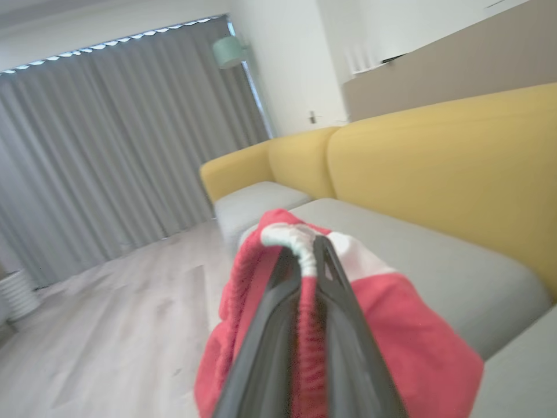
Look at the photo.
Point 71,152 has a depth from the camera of 302 cm.
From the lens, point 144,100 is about 313 cm away.
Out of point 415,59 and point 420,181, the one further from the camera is point 415,59.
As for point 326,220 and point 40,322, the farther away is point 40,322.
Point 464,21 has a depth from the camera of 109 cm.
